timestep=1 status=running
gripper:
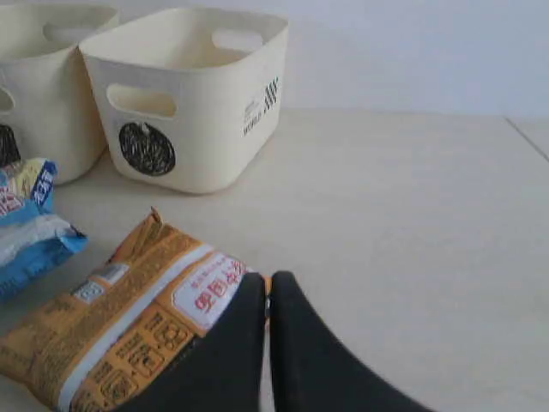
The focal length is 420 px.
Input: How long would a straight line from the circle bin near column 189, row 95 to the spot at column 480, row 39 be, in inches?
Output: 17.6
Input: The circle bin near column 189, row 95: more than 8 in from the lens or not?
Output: yes
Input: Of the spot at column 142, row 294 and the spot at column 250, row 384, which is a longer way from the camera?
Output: spot at column 142, row 294
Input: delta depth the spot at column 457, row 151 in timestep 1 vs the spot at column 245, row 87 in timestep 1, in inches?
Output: 5.7
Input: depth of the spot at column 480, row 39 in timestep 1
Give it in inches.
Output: 23.9
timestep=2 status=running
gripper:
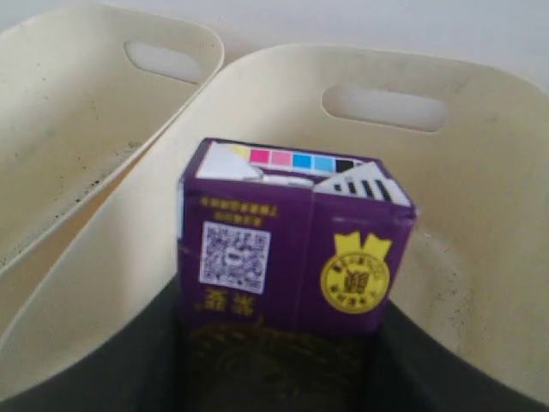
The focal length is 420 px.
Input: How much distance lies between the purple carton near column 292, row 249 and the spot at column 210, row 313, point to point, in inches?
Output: 0.9
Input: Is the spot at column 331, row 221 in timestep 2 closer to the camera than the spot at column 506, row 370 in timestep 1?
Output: yes
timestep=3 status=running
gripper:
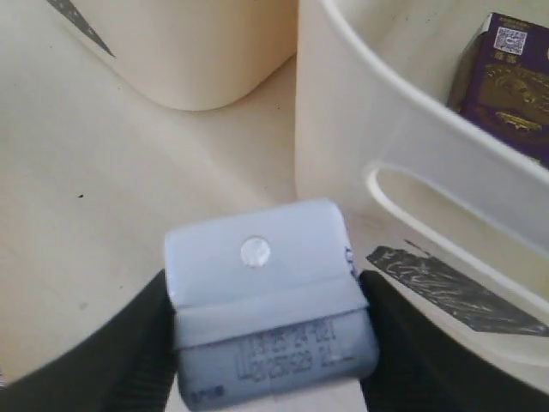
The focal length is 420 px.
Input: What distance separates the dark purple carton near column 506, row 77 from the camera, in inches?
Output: 8.0
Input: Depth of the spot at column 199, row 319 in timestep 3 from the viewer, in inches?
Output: 3.7
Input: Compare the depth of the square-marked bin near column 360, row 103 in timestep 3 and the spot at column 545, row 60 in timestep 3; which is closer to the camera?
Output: square-marked bin near column 360, row 103 in timestep 3
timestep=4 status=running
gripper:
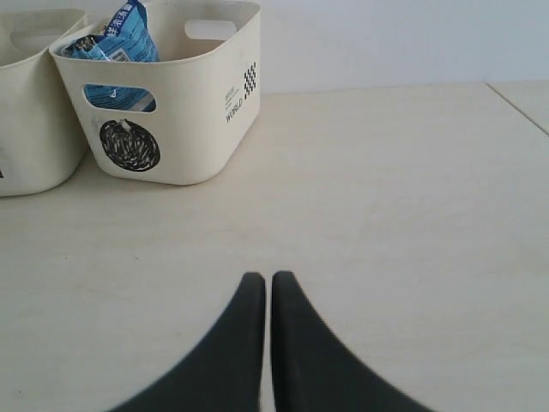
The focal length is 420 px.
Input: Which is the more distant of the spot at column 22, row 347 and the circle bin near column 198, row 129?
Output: circle bin near column 198, row 129
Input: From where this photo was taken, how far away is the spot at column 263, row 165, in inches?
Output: 19.9
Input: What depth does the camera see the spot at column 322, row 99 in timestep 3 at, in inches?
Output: 3.9
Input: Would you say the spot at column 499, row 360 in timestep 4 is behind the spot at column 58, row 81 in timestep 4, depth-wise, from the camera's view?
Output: no
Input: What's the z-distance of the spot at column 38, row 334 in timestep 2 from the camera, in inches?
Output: 6.1
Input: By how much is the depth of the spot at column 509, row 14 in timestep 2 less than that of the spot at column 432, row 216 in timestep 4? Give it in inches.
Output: 7.7
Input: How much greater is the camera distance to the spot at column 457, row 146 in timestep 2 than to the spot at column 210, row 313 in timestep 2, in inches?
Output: 6.9
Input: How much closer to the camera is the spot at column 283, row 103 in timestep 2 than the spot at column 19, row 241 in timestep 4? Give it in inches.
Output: 5.1
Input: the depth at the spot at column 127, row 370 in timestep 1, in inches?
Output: 10.0
